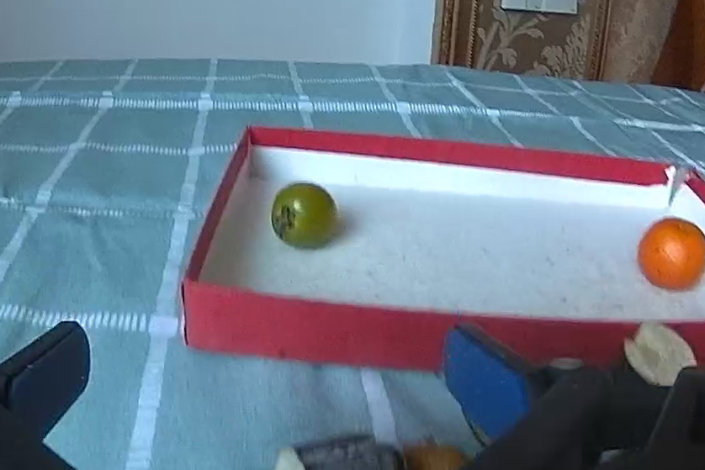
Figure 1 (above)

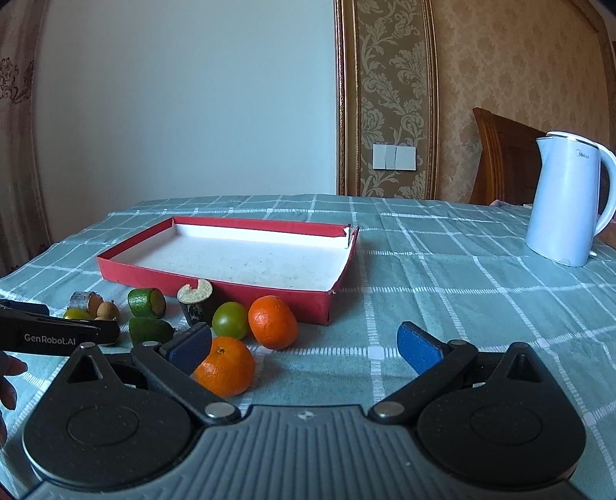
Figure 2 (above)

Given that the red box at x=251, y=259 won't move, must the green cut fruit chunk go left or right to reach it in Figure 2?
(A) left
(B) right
B

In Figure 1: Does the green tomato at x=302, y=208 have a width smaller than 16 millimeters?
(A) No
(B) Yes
A

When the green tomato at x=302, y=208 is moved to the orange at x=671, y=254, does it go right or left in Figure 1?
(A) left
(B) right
B

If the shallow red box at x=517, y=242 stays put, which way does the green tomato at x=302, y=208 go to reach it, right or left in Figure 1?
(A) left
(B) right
B

